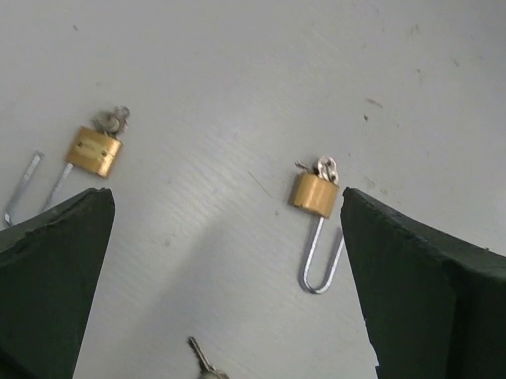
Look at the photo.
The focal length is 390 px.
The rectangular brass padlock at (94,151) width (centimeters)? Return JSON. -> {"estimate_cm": 2.9}
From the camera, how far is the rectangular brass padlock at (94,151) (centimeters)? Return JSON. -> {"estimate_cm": 25.2}
